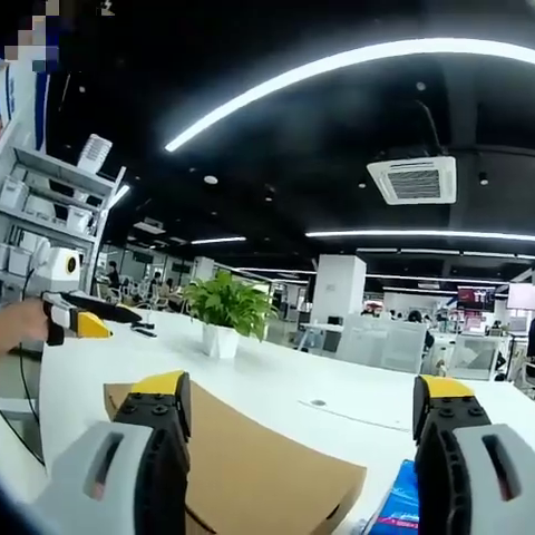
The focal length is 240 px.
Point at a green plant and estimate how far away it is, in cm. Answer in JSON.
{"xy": [222, 301], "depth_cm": 79.7}
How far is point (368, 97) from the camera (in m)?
1.579
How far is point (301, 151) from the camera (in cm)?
248.2
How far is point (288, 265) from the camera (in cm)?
528.6
